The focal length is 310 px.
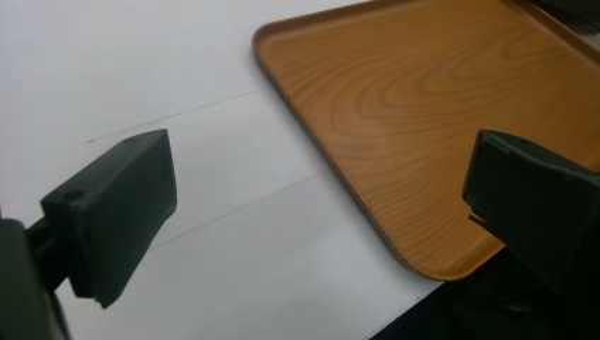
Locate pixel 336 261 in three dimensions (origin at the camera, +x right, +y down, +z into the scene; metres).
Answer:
(0.023, 0.058, 0.195)

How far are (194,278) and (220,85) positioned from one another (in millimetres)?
153

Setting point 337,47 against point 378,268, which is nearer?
point 378,268

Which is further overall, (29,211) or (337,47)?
(337,47)

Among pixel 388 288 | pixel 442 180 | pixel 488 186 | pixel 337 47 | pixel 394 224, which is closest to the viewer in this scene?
pixel 488 186

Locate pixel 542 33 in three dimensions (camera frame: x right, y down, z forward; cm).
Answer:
(30.2, -17.0, 37.9)

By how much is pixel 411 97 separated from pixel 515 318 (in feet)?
0.617

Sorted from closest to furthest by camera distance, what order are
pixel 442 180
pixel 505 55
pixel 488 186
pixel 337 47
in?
pixel 488 186 → pixel 442 180 → pixel 337 47 → pixel 505 55

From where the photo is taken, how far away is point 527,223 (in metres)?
0.073

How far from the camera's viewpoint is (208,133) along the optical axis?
0.227m

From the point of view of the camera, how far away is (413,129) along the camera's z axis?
263mm

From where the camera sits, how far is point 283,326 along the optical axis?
0.171m

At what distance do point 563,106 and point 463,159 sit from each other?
0.514 feet

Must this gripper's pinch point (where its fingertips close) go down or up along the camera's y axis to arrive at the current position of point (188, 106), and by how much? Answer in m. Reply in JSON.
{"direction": "up", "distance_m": 0.044}

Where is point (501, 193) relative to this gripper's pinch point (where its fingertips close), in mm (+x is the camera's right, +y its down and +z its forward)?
(48, 11, -28)

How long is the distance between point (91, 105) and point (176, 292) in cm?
15.2

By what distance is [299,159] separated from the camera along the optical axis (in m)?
0.230

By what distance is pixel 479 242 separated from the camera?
21.7 cm

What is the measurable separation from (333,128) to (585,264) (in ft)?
0.646

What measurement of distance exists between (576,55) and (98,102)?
505 mm

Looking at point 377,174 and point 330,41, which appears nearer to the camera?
point 377,174

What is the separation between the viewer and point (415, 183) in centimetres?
23.5

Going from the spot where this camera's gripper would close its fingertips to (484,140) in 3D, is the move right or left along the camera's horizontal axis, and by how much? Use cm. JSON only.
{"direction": "right", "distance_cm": 4.6}

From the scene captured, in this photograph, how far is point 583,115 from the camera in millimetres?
311

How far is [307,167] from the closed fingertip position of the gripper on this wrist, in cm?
12.0

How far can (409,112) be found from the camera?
27.3 cm

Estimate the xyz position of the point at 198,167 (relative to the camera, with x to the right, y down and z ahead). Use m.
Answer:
(-0.070, -0.002, 0.212)
